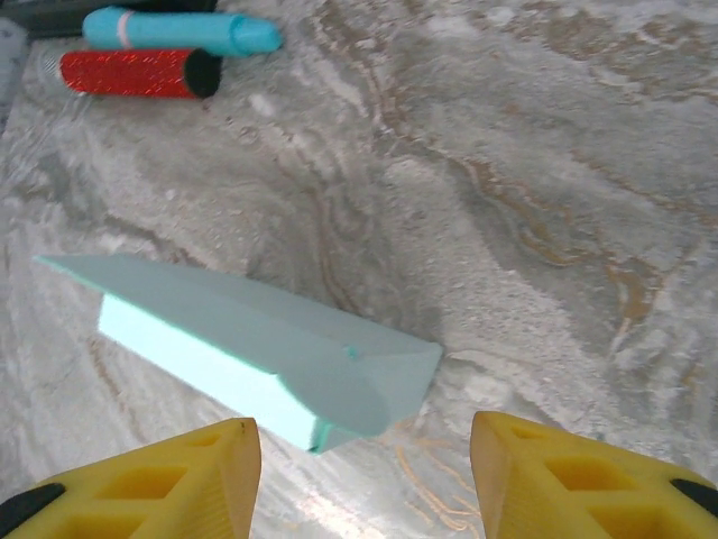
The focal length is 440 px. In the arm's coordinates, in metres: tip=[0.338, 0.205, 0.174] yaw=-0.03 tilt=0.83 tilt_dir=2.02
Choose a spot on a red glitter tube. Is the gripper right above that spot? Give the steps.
Red glitter tube: pixel (187, 73)
Where the gripper would land: (502, 408)
Error right in the picture ~ -0.213 m
Error up in the picture ~ 0.261 m
Picture right, in the arm's axes = (cos(yaw), sin(yaw)) = (cos(-0.03), sin(-0.03)) = (1.000, -0.030)
Picture up, in the arm's axes = (-sin(yaw), cos(yaw)) = (0.030, 1.000)
Move = error right * picture right + error up * picture up = -0.213 * (1.000, -0.030) + 0.261 * (0.030, 1.000) = (-0.205, 0.267) m
New position = tip + move = (0.338, 0.205) + (-0.205, 0.267) = (0.133, 0.472) m
Length of the move = sqrt((-0.205)**2 + 0.267**2) = 0.337 m
Lined up (within 0.02 m)? 0.337 >= 0.02, so no
